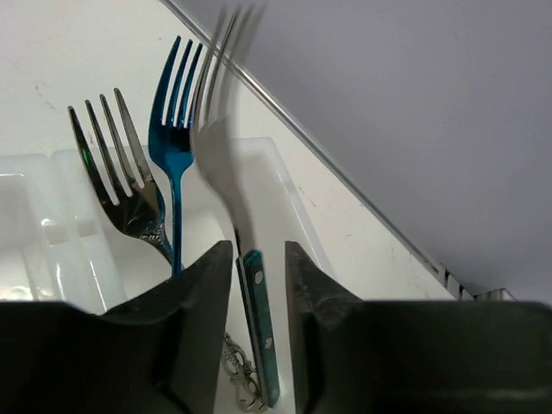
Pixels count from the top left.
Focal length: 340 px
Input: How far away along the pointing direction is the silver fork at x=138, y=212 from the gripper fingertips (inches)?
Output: about 0.6 inches
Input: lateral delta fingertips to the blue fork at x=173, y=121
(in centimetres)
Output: left by 3.9 centimetres
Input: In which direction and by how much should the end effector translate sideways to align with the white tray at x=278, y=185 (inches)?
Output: right by 0.4 inches
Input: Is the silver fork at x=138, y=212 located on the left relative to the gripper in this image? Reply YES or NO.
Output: YES
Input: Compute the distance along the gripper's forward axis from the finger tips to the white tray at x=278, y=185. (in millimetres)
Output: about 58 millimetres
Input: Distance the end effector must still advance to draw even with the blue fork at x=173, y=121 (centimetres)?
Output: about 4.8 centimetres
